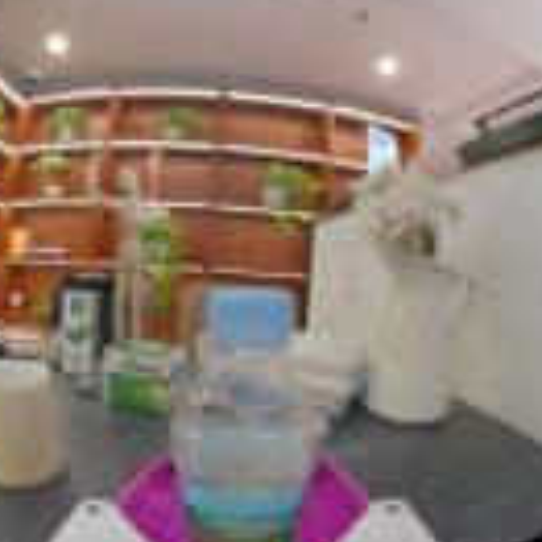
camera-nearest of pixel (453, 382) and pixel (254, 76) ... Pixel (453, 382)
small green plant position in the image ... (159, 246)
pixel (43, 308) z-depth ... 7.2 feet
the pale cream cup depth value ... 0.6 feet
